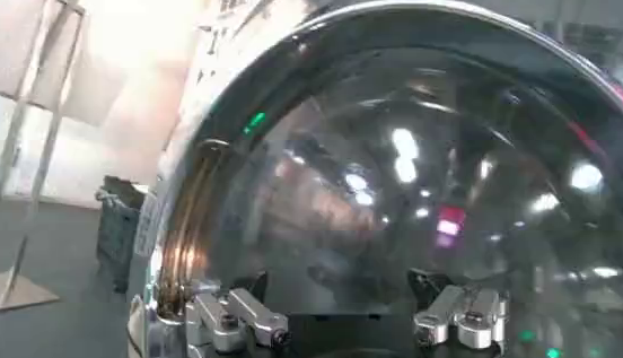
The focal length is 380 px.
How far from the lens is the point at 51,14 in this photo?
1213mm

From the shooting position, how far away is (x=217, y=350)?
0.420ft

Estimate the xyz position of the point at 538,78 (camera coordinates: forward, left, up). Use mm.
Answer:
(217, -134, 59)

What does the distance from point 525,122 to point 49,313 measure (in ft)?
5.003

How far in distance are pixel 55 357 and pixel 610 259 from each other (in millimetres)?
1300

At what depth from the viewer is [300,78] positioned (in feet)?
1.176

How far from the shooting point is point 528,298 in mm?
204

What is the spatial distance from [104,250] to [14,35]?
3.091 feet

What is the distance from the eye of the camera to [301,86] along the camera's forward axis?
1.190 feet

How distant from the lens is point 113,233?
164.8cm

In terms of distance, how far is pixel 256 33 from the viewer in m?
0.380

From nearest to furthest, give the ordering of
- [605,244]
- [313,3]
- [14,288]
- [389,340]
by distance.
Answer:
[389,340]
[605,244]
[313,3]
[14,288]

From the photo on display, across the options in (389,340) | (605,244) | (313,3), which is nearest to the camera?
(389,340)

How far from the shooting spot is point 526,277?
0.206 metres

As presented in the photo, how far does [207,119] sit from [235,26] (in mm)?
139

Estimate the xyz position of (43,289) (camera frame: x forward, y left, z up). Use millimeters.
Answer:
(1401, 1000, -413)

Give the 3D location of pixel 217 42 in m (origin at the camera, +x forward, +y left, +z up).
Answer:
(0.478, 0.118, 0.171)

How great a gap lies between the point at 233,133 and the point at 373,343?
309 millimetres

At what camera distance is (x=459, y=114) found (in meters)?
0.257

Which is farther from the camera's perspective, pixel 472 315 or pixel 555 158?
pixel 555 158

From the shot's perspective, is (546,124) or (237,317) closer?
(237,317)

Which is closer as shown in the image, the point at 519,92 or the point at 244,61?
the point at 519,92

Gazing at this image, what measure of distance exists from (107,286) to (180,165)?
1.489 m
